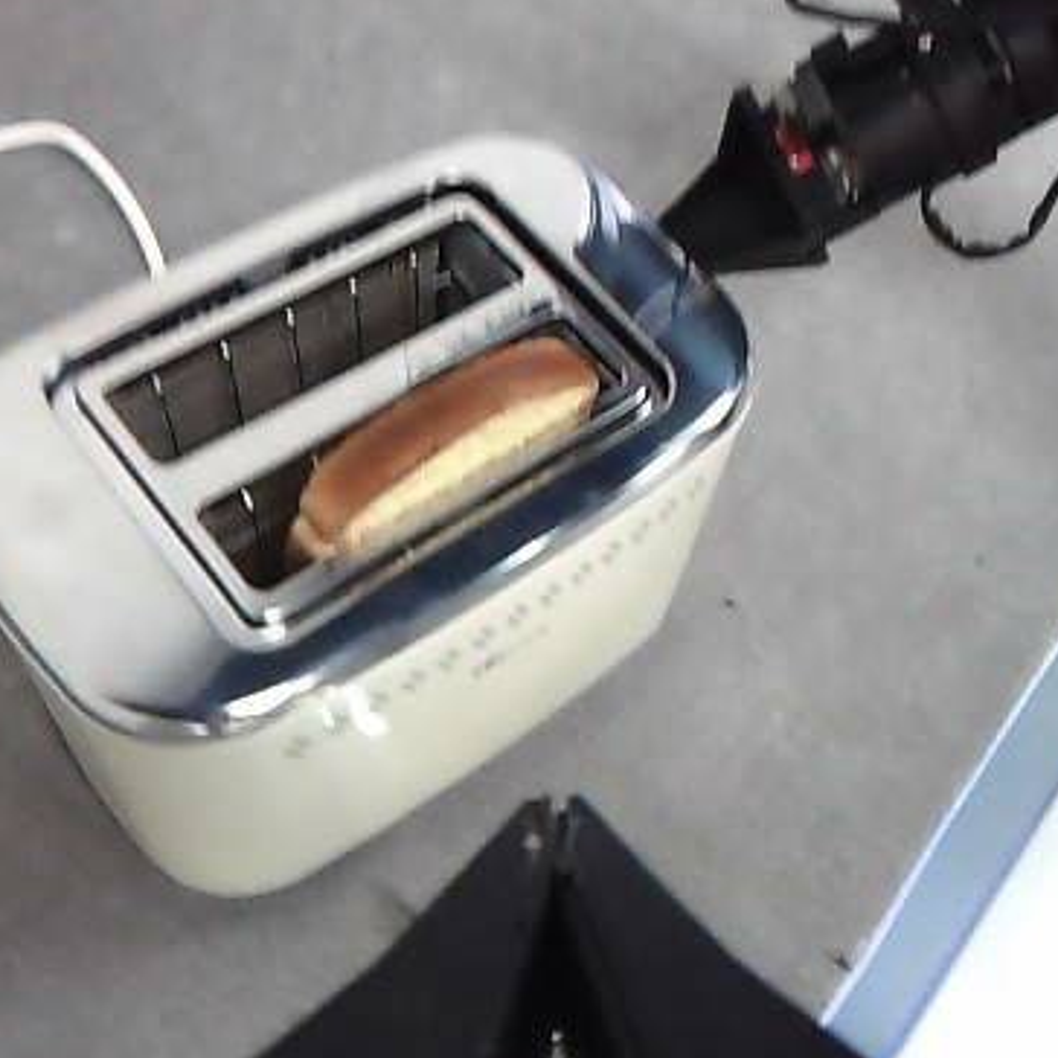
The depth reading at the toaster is 35.3 cm.
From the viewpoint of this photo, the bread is 40.4 cm away.
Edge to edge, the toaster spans 25.1 cm.
